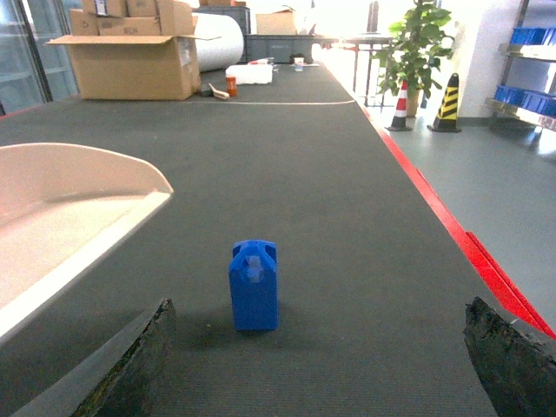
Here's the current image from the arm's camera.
Looking through the camera, pixel [100, 366] is about 0.07 metres away.
Looking through the camera, the tray @ [69, 216] is about 0.34 metres away.
Looking through the camera, pixel [326, 350] is about 0.34 metres away.
Looking through the camera, pixel [188, 14] is about 1.43 metres away.
Looking through the camera, pixel [379, 287] is about 0.43 metres away.
Looking through the camera, pixel [297, 148] is about 0.92 metres away.
